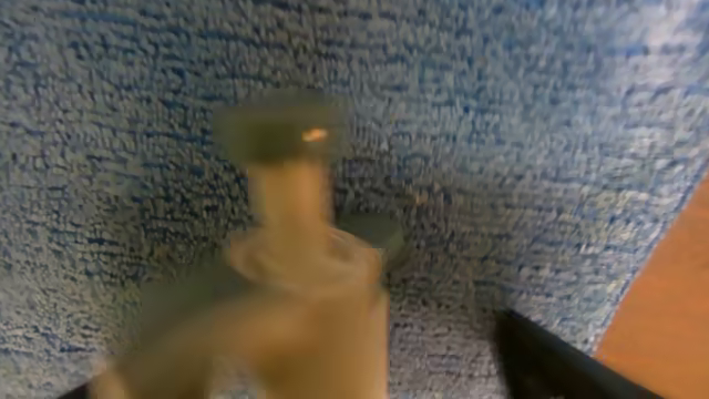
Point (353, 316) sits 0.087 m from the camera.
By my estimate, point (125, 172) is 0.080 m from the camera.
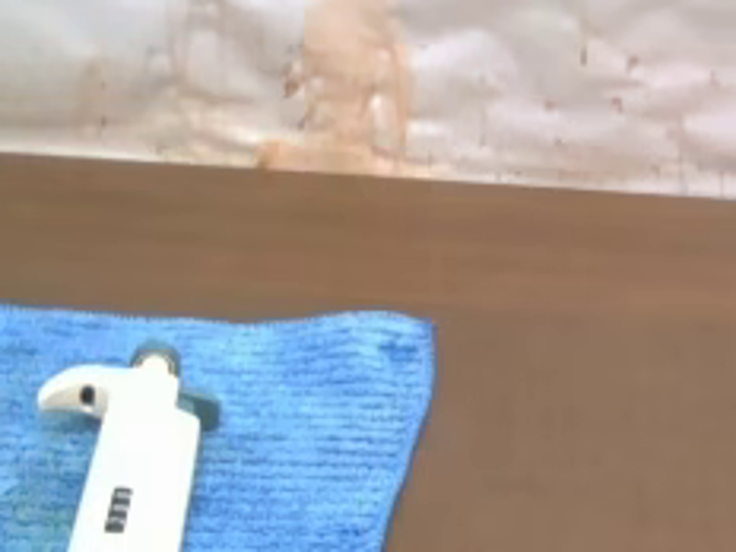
Point (163, 226) sits 0.571 m from the camera.
By my estimate, point (58, 394) is 0.410 m from the camera.
